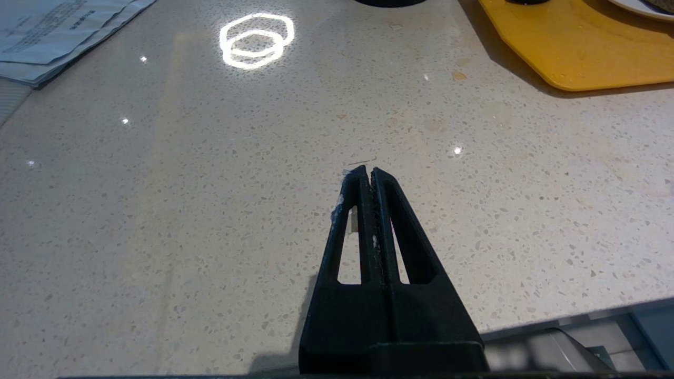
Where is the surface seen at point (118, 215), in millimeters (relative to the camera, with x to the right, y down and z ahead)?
(-185, 19, 285)

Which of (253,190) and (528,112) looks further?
(528,112)

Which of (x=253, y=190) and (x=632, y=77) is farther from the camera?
(x=632, y=77)

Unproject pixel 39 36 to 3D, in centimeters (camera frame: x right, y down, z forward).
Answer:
(-39.4, -20.8, 44.8)

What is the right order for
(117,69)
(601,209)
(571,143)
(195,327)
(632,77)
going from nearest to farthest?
(195,327) → (601,209) → (571,143) → (632,77) → (117,69)

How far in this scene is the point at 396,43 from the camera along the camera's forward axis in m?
0.401

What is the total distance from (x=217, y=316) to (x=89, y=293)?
0.101m

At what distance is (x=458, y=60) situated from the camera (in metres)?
0.377

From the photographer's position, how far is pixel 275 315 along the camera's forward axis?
233 mm

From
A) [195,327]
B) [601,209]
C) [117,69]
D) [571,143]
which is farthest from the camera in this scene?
[117,69]

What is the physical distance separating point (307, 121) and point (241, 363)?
0.716 ft

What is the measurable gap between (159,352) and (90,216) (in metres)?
0.141

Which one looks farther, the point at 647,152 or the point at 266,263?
the point at 647,152

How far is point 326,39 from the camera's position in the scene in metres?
0.415

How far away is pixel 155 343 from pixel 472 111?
1.080 ft

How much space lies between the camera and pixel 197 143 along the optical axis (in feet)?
1.072

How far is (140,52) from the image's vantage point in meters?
0.419

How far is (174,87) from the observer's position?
376mm

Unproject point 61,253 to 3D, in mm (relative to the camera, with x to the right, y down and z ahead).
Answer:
(-219, 49, 268)

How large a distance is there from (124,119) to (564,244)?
1.376 feet

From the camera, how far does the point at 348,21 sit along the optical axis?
435 millimetres

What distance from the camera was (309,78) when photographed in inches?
14.66

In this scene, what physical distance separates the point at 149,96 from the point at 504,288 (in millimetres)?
389
